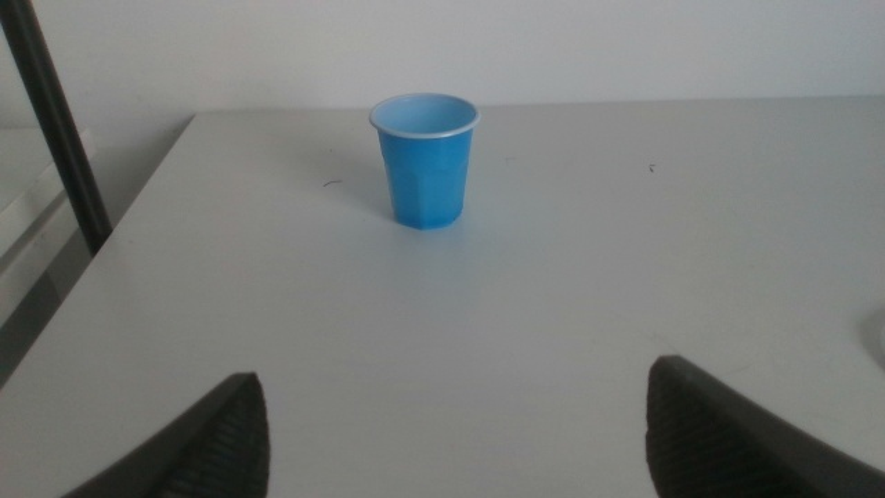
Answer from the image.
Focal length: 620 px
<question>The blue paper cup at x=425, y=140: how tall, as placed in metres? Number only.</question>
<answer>0.077</answer>
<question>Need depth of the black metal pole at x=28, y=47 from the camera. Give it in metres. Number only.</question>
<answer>0.367</answer>
